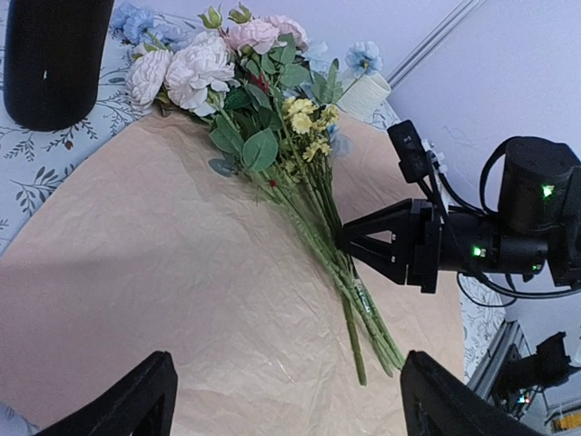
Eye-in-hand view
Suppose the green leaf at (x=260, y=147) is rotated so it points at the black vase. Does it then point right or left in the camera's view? Left.
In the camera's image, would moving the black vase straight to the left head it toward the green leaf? No.
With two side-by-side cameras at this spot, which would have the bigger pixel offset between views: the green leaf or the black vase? The black vase.
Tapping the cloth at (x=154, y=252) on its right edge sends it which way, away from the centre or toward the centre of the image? Away from the centre.
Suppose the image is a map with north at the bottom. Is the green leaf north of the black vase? Yes.
